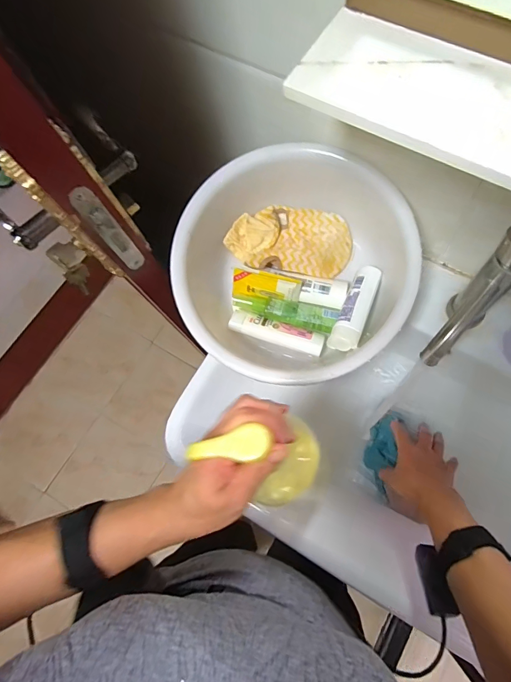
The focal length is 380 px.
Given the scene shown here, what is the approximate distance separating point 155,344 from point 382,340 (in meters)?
1.198

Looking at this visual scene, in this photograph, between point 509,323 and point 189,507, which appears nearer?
point 189,507

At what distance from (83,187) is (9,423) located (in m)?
1.409

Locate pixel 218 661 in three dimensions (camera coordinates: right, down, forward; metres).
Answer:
(-0.019, 0.179, 0.220)

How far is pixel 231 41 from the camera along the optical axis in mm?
465

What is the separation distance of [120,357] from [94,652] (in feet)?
4.446

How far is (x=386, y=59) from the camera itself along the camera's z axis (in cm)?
30.4

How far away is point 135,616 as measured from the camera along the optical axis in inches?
9.46

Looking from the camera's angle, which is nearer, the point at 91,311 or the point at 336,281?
the point at 336,281

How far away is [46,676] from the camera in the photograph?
0.209 meters

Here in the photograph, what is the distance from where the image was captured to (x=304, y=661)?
0.224 m

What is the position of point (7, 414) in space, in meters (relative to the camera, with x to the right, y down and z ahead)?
(-0.877, 0.264, 1.513)

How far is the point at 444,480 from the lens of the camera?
1.559 ft

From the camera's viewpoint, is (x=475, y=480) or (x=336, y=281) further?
(x=475, y=480)

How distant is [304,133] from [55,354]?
4.455 ft

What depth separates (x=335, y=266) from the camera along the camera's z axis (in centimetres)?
57.1

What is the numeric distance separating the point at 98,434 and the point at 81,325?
16.36 inches

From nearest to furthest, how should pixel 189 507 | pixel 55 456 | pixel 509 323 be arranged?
pixel 189 507
pixel 509 323
pixel 55 456

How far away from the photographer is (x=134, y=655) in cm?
21.9

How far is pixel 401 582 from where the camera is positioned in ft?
1.551

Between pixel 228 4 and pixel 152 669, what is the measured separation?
1.986ft

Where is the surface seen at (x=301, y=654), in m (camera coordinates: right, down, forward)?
(0.029, 0.187, 0.229)

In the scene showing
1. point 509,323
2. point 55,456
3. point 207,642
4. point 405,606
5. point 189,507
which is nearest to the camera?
point 207,642
